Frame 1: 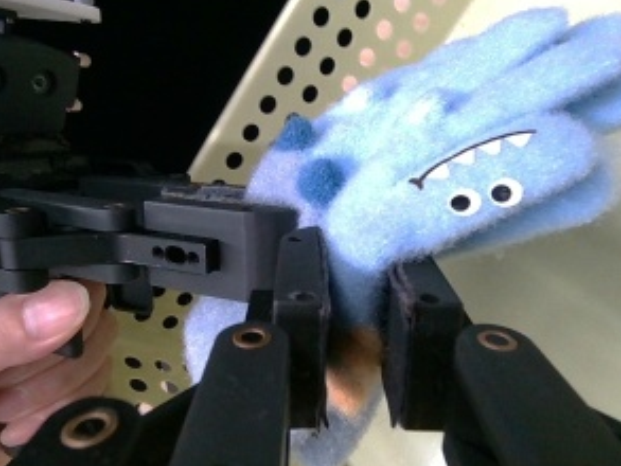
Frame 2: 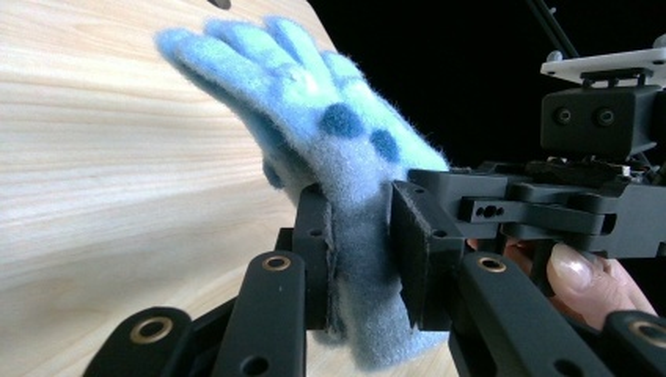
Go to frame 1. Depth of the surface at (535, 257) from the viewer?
6.8 inches
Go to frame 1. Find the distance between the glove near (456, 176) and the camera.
3.3 inches
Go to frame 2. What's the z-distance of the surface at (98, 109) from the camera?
8.3 inches
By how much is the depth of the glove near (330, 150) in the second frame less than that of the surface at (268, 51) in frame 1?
4.2 inches
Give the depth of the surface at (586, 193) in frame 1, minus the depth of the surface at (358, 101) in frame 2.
-1.1 inches
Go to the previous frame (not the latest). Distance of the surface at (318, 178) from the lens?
4.8 inches
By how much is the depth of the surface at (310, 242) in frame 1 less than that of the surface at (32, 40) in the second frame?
4.3 inches
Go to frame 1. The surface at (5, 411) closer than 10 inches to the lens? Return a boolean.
true
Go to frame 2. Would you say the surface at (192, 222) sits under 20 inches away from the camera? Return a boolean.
true
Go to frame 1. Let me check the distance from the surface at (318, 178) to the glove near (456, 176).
1.8 inches
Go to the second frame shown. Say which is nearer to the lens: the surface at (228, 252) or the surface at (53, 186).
the surface at (53, 186)
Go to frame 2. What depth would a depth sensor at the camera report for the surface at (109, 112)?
8.5 inches
